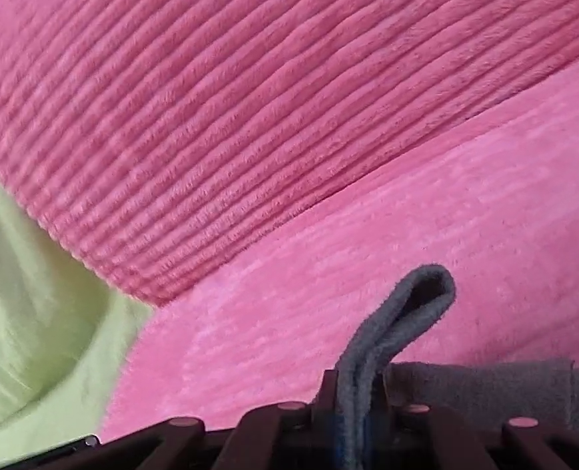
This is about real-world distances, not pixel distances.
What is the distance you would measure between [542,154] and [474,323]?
0.15m

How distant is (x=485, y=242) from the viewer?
286mm

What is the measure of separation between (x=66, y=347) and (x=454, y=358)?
0.58m

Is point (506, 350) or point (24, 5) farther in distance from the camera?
point (24, 5)

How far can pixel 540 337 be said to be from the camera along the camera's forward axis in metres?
0.21

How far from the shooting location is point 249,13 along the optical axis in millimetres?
363

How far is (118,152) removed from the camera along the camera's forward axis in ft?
1.45

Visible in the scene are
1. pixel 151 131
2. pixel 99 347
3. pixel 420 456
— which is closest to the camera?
pixel 420 456

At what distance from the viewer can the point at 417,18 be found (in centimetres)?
34.6

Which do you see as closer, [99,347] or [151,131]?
[151,131]

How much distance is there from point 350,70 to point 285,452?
0.34 meters

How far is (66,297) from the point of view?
1.998 feet

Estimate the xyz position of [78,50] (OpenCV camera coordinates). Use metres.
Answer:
(-0.194, -0.166, 0.398)

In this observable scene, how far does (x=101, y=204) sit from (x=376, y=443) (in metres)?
0.44

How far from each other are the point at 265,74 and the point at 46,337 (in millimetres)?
483

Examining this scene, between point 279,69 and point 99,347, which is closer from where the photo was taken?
point 279,69

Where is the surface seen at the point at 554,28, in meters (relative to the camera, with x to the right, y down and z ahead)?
(0.204, -0.174, 0.336)

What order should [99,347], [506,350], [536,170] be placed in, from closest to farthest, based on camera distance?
[506,350] → [536,170] → [99,347]

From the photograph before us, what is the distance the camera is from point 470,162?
14.29 inches

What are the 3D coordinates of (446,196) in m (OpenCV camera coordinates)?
(0.114, -0.029, 0.351)

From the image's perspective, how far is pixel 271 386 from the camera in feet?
0.99

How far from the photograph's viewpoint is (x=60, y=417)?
617 millimetres

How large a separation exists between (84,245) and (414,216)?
0.35 m
